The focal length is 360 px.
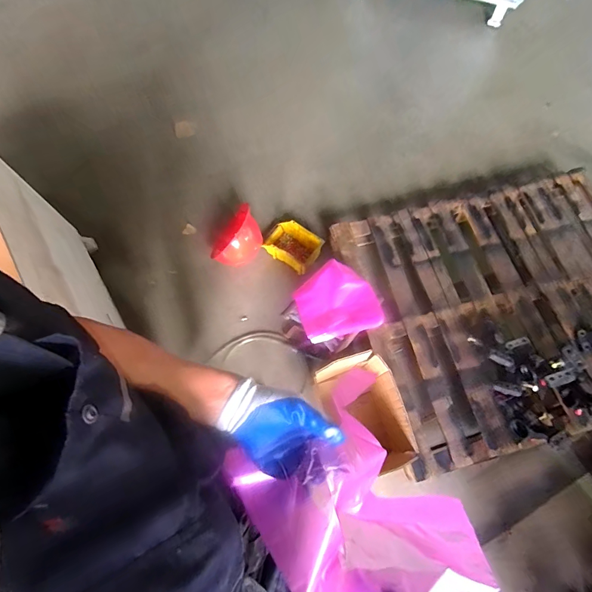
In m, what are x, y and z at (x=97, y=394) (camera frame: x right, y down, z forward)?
(-0.135, 0.067, 0.245)

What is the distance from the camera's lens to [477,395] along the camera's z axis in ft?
4.116

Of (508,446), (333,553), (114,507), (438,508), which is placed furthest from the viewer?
(508,446)

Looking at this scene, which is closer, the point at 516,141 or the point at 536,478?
the point at 536,478

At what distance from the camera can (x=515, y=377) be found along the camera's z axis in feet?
4.111

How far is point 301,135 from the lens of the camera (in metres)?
1.978

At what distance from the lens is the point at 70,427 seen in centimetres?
20.8

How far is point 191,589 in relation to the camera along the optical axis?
0.818 ft

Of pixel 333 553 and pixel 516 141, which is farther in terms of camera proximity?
pixel 516 141

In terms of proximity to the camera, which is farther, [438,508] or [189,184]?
[189,184]

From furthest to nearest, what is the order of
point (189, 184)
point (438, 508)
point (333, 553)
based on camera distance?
point (189, 184) > point (438, 508) > point (333, 553)

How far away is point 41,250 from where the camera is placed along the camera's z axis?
3.345 feet

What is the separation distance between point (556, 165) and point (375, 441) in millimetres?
1883

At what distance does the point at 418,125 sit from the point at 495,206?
27.88 inches

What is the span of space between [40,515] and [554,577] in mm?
1655

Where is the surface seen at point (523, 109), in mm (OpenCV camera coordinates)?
(1249, -1026, 1982)

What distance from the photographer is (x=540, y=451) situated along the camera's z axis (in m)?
1.290

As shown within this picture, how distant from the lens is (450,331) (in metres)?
1.356

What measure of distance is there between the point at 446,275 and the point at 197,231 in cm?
116.5

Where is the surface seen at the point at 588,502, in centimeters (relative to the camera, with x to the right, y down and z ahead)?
(104.1, 73.3, 128.1)

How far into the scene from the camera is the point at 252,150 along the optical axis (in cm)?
193.9

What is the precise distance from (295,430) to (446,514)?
9.60 inches

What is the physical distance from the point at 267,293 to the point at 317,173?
0.746 meters
